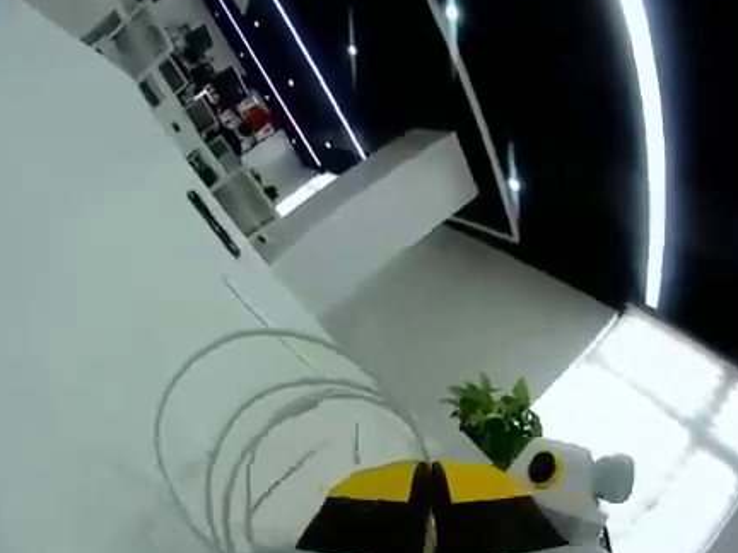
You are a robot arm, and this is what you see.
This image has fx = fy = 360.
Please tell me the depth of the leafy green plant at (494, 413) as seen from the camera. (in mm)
907 millimeters
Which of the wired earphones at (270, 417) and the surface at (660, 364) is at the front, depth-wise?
the wired earphones at (270, 417)
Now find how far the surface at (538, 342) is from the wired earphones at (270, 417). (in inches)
102.2 inches
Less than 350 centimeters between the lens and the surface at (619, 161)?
yes
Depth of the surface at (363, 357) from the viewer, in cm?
156.1 centimeters
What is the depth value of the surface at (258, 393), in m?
0.264 meters
